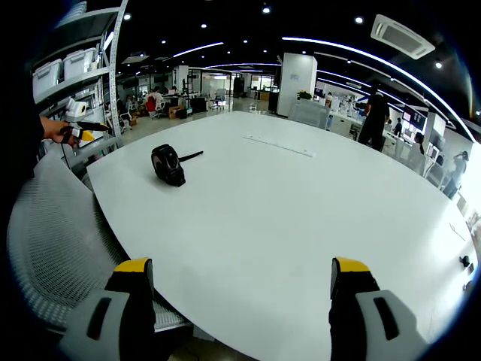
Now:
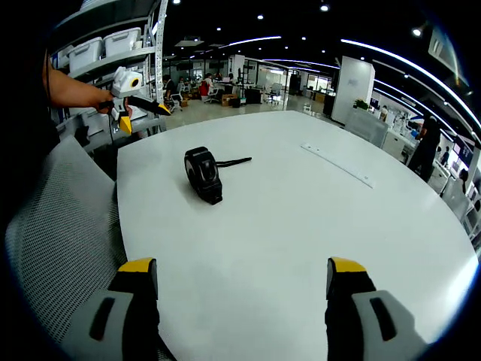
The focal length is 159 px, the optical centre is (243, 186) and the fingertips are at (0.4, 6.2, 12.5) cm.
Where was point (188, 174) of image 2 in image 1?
[155, 168]
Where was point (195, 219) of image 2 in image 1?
[165, 201]
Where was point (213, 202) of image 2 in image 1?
[178, 185]
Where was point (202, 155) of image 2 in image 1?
[166, 149]
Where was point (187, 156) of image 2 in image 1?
[153, 153]
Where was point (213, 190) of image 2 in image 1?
[177, 174]
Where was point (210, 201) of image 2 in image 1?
[176, 184]
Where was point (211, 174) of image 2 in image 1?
[175, 162]
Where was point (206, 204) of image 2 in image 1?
[173, 187]
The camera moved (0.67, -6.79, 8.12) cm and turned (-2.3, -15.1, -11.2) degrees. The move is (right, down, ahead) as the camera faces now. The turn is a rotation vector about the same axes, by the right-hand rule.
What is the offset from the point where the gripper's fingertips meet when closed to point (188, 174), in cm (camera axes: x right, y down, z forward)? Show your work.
Same point in image 1: (155, 168)
Lens distortion: too large to triangulate
Depth by eye ≈ 31.6 cm
Right of the camera ≈ -11.4 cm
Down from the camera ≈ -2.5 cm
Offset = (right, down, depth) - fingertips = (-11.4, -2.5, 31.6) - (0.4, 6.2, 12.5) = (-11.8, -8.7, 19.1) cm
Would the fingertips close on that exact spot? no
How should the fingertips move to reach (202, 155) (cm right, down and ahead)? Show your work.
Same point in image 1: (166, 149)
Lens distortion: too large to triangulate
Depth by eye ≈ 27.1 cm
Right of the camera ≈ -7.2 cm
Down from the camera ≈ -5.6 cm
Offset = (right, down, depth) - fingertips = (-7.2, -5.6, 27.1) - (0.4, 6.2, 12.5) = (-7.6, -11.8, 14.6) cm
Would the fingertips close on that exact spot? no
